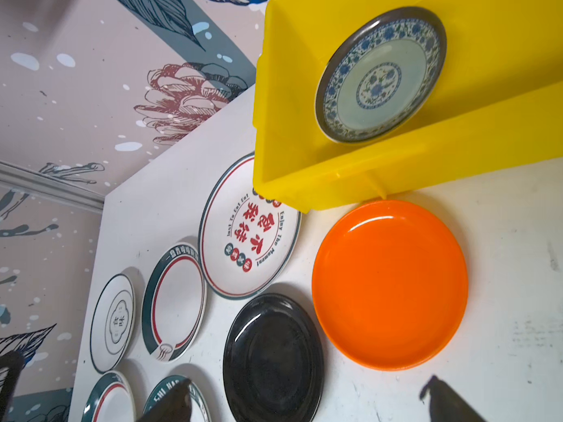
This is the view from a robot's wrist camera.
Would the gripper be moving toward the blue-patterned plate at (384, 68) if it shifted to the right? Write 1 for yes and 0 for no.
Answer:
1
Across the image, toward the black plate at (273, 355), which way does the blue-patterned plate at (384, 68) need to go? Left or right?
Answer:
left
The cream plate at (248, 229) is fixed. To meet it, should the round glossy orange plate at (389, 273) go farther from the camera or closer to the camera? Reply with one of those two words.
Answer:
farther
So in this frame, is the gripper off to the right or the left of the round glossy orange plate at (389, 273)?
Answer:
left
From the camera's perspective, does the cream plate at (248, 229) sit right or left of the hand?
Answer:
left
